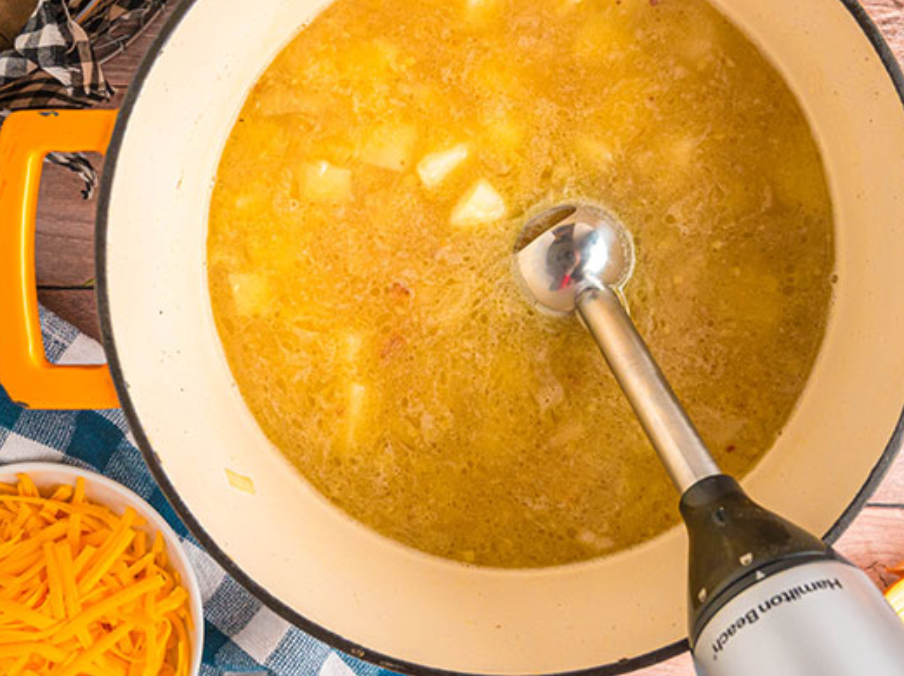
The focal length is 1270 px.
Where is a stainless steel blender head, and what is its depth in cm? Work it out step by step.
Position in the image: (590, 288)
Endpoints: (545, 212), (698, 479)
Span in the image = √((698 − 545)² + (479 − 212)²) = 308 px
Physical span ≈ 11.3 cm
Distance = focal length × physical span / span in the image = 1270 × 11.3 / 308 = 46.6 cm
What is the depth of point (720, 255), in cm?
48.9
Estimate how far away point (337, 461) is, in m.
0.507
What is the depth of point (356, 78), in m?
0.497
